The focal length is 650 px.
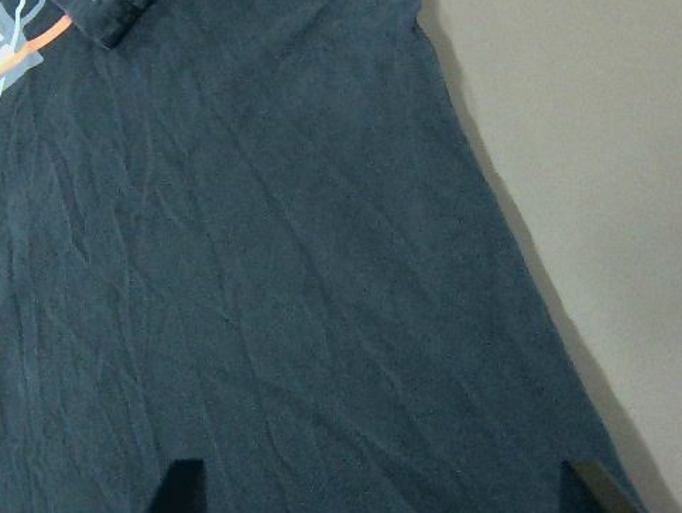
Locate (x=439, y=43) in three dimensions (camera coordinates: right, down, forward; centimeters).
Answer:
(4.0, -8.6, 26.2)

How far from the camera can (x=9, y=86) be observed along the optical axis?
14.91 inches

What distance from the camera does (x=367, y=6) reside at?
0.907ft

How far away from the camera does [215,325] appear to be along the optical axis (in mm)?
302

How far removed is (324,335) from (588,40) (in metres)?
0.152

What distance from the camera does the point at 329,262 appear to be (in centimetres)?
27.5

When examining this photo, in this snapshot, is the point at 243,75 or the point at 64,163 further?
the point at 64,163

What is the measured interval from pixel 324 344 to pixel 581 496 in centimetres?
15.4

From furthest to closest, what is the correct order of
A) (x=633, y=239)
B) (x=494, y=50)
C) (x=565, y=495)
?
(x=494, y=50) → (x=633, y=239) → (x=565, y=495)

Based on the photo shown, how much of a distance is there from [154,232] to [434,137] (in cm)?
14.7

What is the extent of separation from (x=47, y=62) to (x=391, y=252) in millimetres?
239

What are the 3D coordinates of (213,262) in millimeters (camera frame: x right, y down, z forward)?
(-59, 3, 303)

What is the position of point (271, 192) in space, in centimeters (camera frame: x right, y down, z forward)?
(-3.1, -2.8, 29.1)

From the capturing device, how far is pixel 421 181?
0.260m

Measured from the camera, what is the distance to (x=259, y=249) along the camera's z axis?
11.51 inches

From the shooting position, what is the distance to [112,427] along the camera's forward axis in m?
0.327

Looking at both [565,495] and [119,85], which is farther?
[119,85]

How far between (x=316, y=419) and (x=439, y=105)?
13.8 centimetres

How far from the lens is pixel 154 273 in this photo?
1.047ft

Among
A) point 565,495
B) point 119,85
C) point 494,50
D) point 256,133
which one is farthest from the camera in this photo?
point 119,85

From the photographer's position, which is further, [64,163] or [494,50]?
[64,163]

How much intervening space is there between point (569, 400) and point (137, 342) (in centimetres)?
20.2

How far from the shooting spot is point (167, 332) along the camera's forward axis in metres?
0.314
